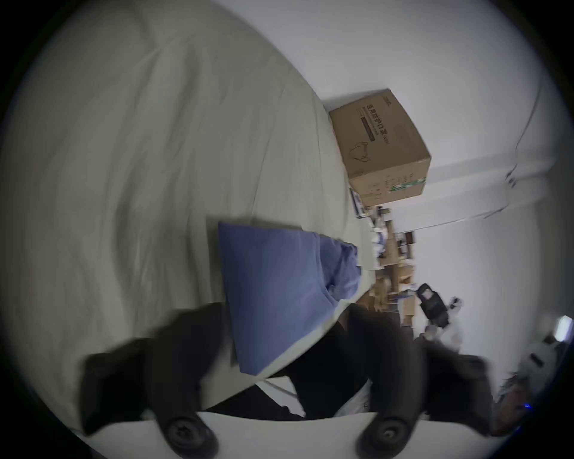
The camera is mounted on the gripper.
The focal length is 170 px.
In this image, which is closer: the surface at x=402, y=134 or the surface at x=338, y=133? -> The surface at x=402, y=134.
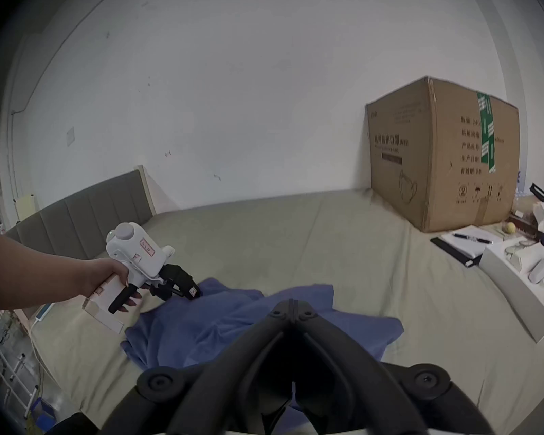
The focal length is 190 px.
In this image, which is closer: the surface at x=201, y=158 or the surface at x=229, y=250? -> The surface at x=229, y=250.
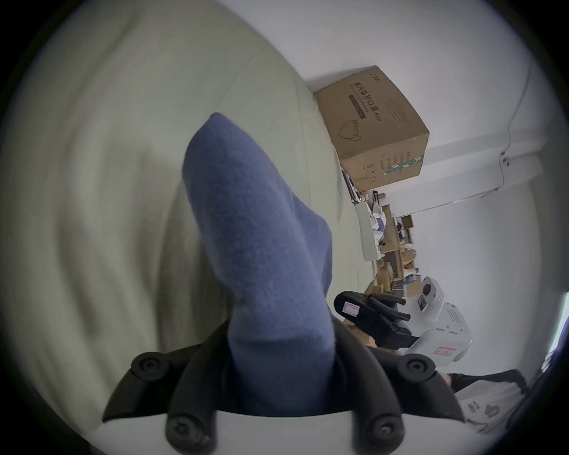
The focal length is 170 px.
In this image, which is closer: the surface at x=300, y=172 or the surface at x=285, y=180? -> The surface at x=285, y=180.
